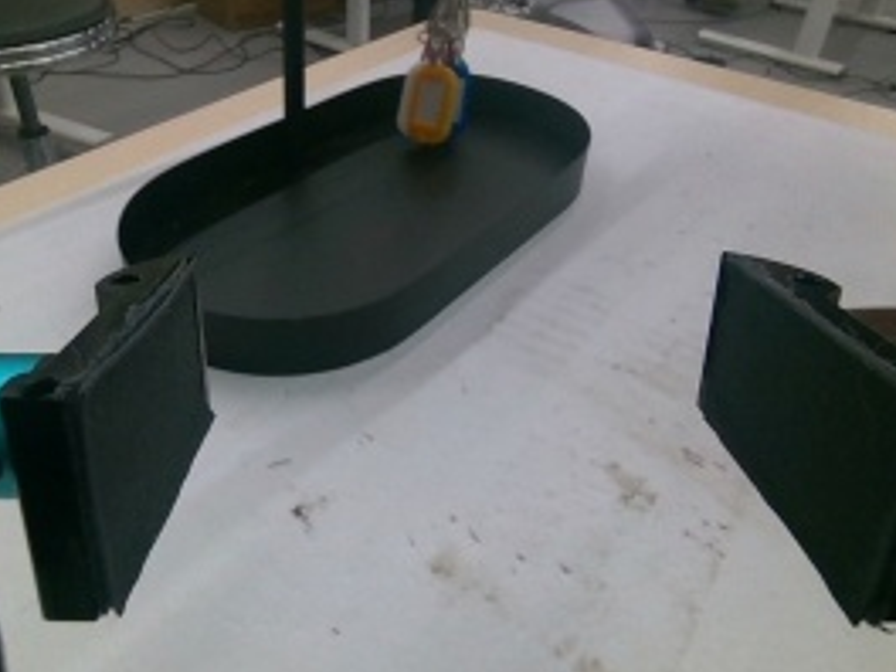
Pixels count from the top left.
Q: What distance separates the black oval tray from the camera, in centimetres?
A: 37.9 cm.
